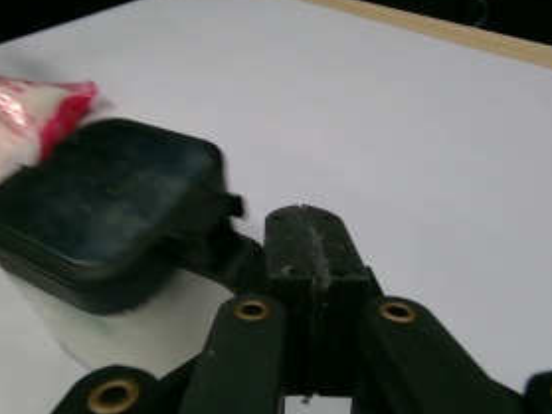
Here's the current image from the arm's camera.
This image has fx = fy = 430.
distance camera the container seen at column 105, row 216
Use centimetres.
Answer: 13.7
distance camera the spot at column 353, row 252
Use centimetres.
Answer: 8.5
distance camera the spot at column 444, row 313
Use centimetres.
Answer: 20.5
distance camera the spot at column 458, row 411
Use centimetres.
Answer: 5.1
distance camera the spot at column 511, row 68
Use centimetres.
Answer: 37.2
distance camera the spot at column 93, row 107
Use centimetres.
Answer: 36.4
